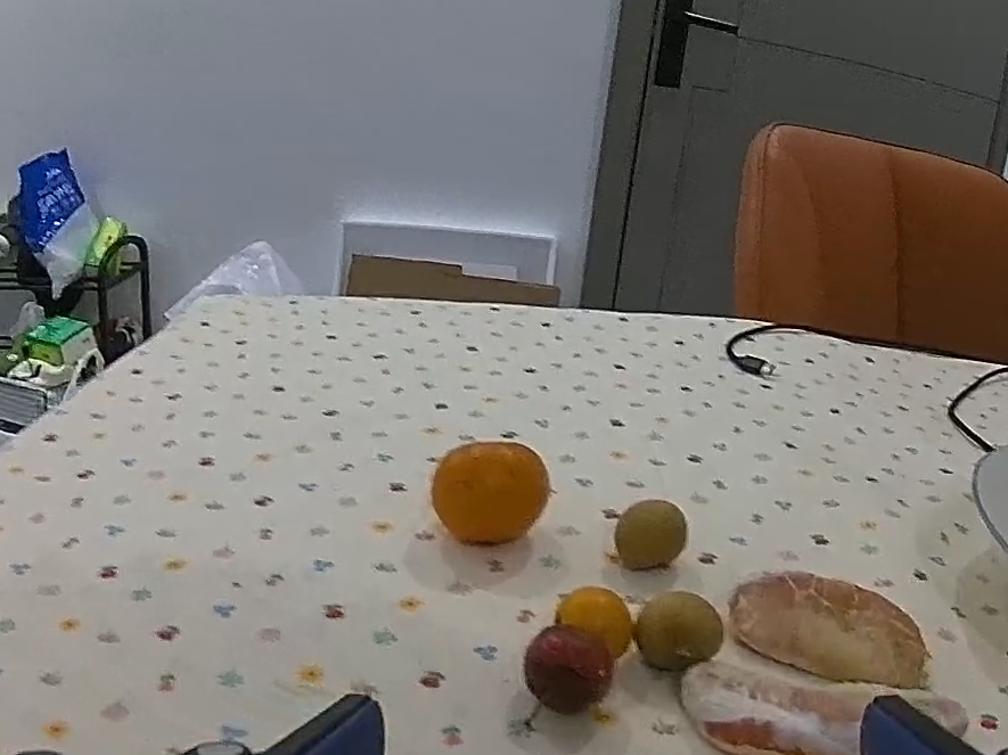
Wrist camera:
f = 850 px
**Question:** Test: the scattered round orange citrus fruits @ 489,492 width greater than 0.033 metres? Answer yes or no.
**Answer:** Yes

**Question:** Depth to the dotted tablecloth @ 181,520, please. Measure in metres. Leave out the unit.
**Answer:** 0.300

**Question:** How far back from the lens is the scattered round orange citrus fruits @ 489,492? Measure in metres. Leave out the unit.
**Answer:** 0.302

